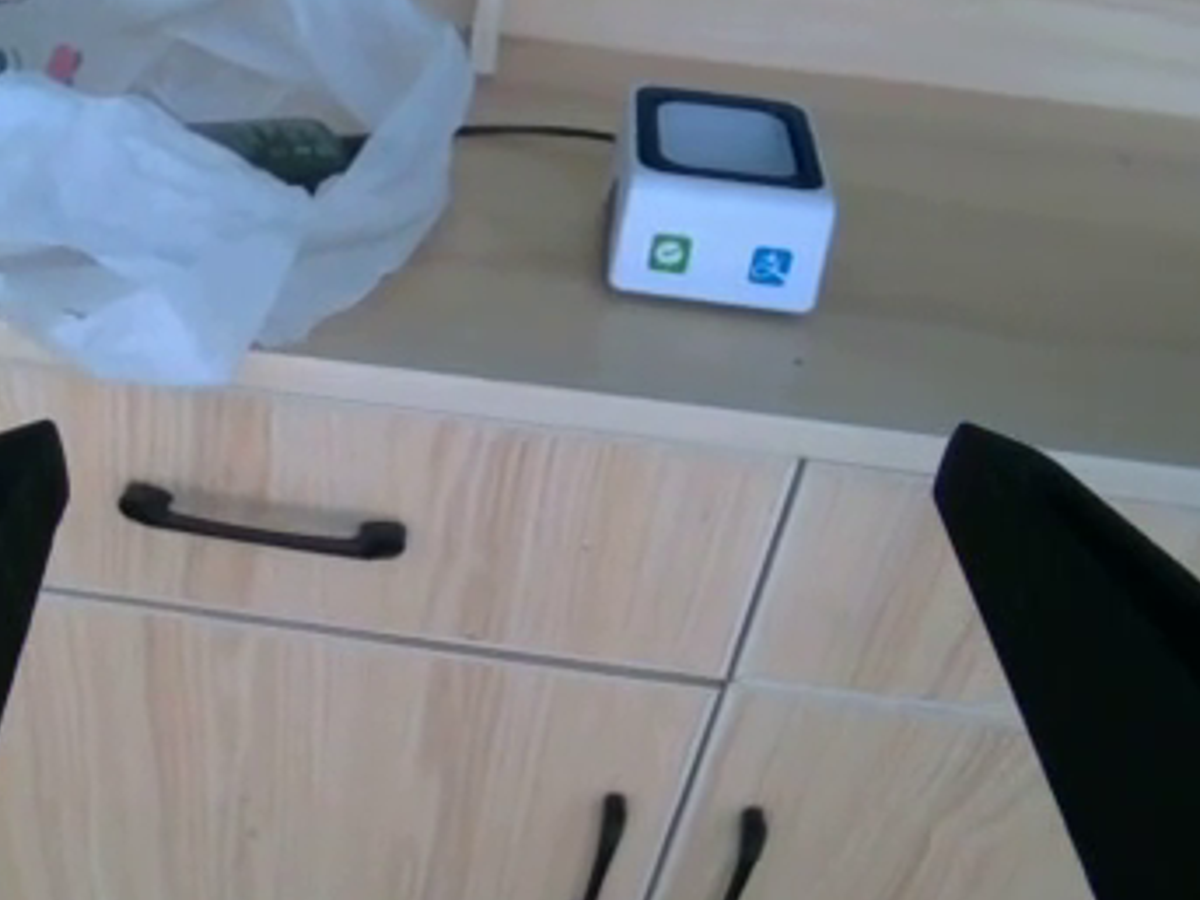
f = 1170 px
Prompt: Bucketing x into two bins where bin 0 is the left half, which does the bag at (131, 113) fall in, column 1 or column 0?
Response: column 0

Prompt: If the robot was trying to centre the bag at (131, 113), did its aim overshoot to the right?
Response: yes

